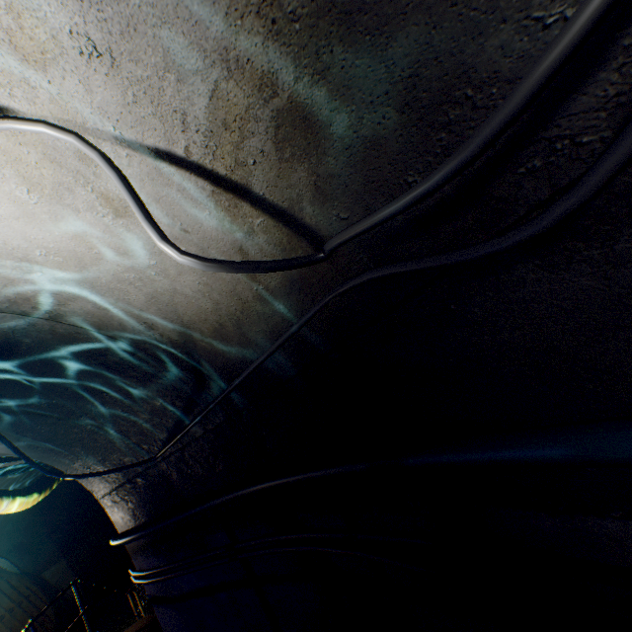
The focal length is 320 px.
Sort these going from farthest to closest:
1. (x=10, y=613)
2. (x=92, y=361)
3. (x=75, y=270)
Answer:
1. (x=10, y=613)
2. (x=92, y=361)
3. (x=75, y=270)

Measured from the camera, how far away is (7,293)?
82.0 inches

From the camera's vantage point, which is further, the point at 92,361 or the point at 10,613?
the point at 10,613

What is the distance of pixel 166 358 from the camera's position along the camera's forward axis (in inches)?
104

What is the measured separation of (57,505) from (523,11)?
15.0m

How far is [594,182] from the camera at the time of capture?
1.88 ft

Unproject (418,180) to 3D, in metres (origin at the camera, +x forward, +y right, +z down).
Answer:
(0.90, 0.29, -0.39)

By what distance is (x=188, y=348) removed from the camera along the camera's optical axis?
7.86 ft

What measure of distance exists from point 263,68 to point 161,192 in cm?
73

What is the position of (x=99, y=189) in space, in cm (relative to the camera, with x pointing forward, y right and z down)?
(142, -97, -57)

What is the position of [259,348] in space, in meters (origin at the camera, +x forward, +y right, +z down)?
(2.02, -0.36, 0.20)

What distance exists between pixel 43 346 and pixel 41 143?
6.67ft

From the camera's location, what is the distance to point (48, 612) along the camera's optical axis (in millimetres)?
7891

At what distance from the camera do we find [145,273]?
1859 mm

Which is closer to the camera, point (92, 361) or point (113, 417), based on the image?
point (92, 361)

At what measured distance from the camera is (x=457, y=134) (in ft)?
2.56

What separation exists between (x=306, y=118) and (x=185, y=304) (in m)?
1.44

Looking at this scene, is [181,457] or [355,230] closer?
[355,230]

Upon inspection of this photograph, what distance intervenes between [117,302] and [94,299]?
15 centimetres

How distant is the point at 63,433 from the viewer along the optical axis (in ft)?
11.9

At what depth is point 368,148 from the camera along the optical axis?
35.9 inches

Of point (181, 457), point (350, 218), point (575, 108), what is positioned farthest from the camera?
point (181, 457)

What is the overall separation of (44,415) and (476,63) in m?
4.58
